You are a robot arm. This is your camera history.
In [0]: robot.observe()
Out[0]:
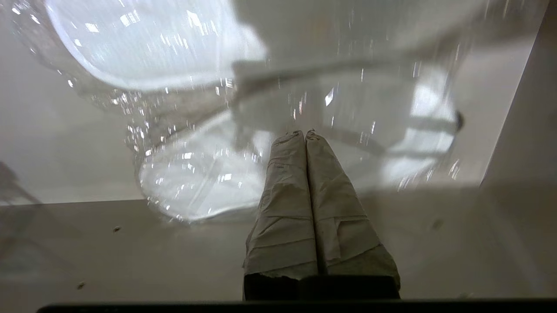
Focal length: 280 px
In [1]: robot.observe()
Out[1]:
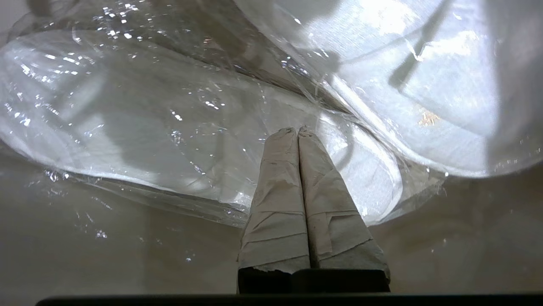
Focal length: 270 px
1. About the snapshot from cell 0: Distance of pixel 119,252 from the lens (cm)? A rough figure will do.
Somewhere near 26 cm.
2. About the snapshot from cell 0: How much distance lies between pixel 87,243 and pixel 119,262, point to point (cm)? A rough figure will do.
Close to 5 cm.
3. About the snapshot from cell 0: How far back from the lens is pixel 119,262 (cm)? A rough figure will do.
Its depth is about 25 cm.
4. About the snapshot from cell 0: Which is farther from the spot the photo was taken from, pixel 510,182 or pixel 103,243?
I'd go with pixel 103,243.
